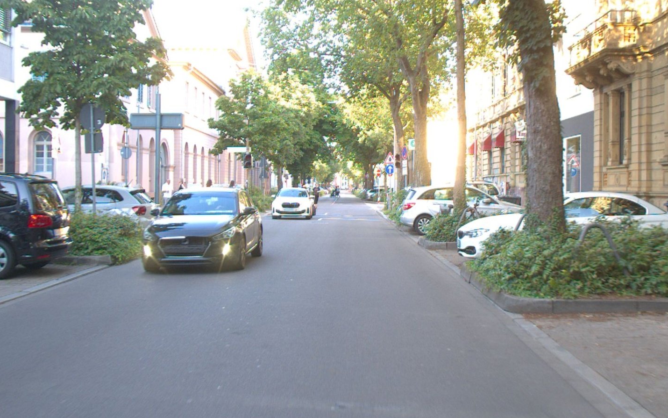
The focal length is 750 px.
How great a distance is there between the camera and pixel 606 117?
81.1 ft

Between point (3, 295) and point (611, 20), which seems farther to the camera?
point (611, 20)

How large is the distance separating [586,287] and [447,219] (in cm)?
1058

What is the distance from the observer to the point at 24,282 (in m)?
12.1

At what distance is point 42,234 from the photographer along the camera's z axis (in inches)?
500

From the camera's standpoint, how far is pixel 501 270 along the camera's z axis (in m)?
10.0

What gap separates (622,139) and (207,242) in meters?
15.4

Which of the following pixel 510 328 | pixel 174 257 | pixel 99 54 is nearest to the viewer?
pixel 510 328

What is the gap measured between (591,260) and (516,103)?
27.7m

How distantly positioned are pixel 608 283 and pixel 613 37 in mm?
13933

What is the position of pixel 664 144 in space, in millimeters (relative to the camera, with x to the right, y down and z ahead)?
(9027, -1687, 20318)

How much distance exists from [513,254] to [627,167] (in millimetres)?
14647

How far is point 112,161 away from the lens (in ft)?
123

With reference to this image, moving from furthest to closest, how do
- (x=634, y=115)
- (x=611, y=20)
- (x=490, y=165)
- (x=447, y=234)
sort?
(x=490, y=165) > (x=611, y=20) > (x=634, y=115) > (x=447, y=234)

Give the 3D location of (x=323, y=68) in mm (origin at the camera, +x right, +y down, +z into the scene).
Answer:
(-537, -6718, 37664)

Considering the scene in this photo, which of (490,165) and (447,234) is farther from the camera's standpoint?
(490,165)

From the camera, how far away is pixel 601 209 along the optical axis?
1430cm

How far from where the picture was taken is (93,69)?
630 inches

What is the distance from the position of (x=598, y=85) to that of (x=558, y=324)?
18425 millimetres

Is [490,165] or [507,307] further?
[490,165]

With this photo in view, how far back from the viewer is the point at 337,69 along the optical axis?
37071 mm

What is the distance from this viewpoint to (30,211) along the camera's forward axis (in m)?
12.4

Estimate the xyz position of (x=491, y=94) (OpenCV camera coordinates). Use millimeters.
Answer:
(9512, -6574, 45208)
